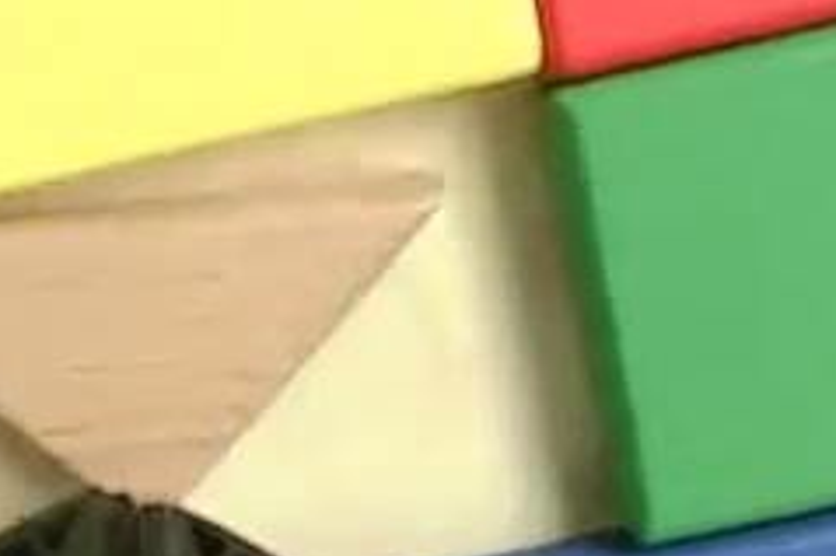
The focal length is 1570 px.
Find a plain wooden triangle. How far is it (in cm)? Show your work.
Location: (134, 330)
Opposite edges: (110, 206), (142, 494)
Apparent span = √((142 − 110)² + (494 − 206)²) = 290 px
Real span ≈ 2.2 cm
Distance from the camera = focal length × real span / apparent span = 1570 × 2.2 / 290 = 11.9 cm
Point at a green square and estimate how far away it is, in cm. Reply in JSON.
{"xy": [827, 250], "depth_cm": 11.3}
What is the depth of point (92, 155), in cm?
11.3
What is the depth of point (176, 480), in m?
0.12
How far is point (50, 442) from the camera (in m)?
0.12
